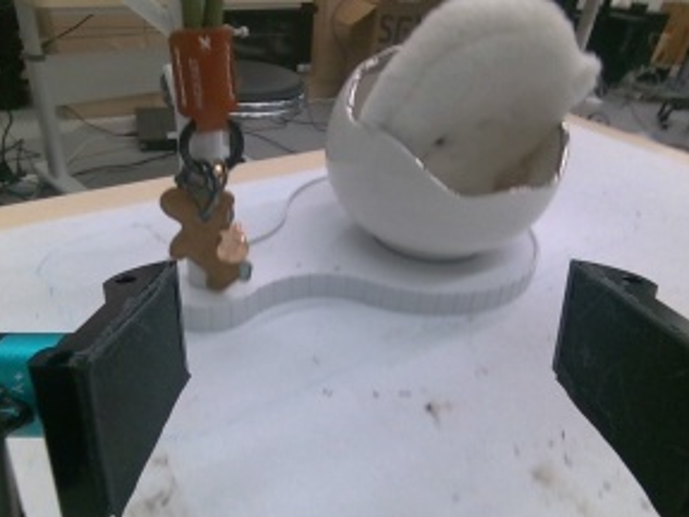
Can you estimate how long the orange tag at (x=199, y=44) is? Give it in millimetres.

My estimate is 39 millimetres.

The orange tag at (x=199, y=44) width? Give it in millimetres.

Just about 23 millimetres.

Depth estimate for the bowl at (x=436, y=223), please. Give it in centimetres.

The bowl at (x=436, y=223) sits about 26.7 centimetres away.

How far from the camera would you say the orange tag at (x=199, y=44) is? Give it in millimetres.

Close to 198 millimetres.

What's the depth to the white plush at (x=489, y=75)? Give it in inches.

9.6 inches from the camera.

